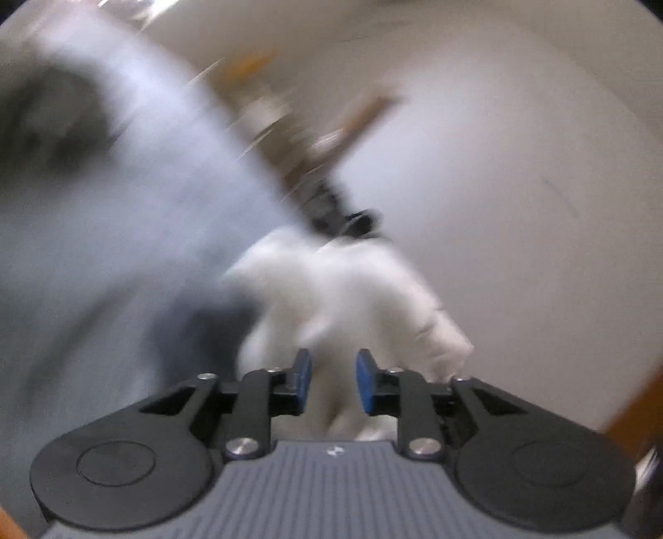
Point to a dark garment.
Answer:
[207, 332]

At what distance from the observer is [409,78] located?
1.77 m

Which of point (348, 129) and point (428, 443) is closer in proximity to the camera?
point (428, 443)

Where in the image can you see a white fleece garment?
(344,290)

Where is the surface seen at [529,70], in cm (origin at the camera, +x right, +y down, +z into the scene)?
(135.8, -148.0, 143.7)

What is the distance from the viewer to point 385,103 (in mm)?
1830

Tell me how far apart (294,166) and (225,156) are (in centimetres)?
124.5

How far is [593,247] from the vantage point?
1343mm

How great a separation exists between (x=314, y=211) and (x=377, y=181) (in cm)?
44.2

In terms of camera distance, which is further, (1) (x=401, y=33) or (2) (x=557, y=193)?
(1) (x=401, y=33)

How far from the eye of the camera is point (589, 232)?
53.28 inches

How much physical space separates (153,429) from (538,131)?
2164 millimetres

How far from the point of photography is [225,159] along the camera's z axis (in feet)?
2.27

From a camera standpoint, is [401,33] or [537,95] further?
[401,33]

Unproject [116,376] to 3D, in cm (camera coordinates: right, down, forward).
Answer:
(-16.0, 6.8, 17.8)

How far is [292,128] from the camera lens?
1.72m

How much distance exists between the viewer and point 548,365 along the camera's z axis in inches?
57.19

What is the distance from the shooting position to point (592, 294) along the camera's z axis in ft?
4.42

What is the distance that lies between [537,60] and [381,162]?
4.876 feet
